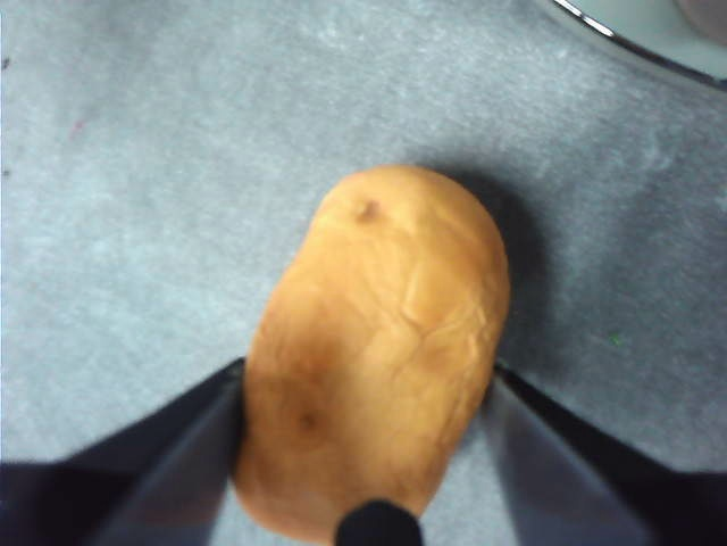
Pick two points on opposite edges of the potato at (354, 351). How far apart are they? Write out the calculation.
Actual size ≈ 4.9 cm
Edge pixels: (263, 313), (479, 404)
Size in pixels = √((479 - 263)² + (404 - 313)²) = 234 px
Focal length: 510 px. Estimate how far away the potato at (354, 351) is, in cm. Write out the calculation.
Depth = focal length · actual size / size in pixels = 510 · 4.9 / 234 = 10.7 cm
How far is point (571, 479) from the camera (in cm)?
8.8
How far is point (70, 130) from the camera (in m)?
0.18
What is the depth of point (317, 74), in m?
0.16
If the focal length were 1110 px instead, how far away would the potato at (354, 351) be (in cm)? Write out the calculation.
Depth = focal length · actual size / size in pixels = 1110 · 4.9 / 234 = 23.2 cm
